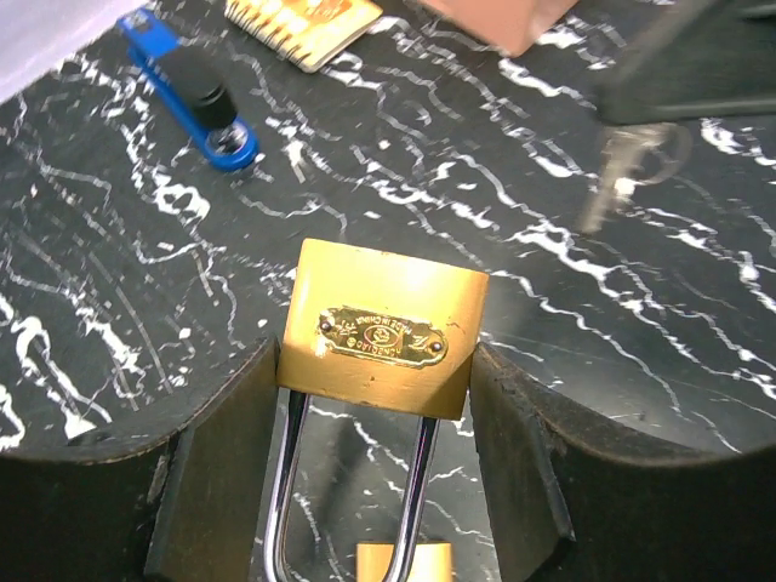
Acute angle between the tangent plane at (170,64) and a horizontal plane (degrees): 9
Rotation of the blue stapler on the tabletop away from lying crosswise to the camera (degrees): 49
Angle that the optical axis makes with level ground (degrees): 68
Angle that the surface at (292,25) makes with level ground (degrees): 1
